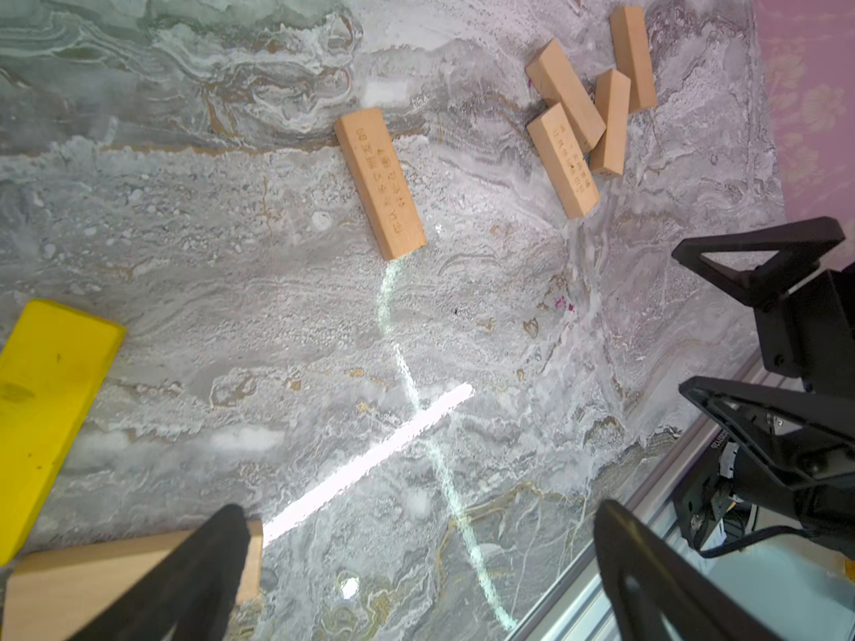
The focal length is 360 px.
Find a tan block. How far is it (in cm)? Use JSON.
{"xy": [562, 158], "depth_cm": 26.1}
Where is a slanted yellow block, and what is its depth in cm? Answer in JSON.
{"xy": [24, 423], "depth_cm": 13.5}
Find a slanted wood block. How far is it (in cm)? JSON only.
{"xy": [612, 81], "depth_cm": 28.5}
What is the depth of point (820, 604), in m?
0.558
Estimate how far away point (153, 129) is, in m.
0.162
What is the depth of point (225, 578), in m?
0.086
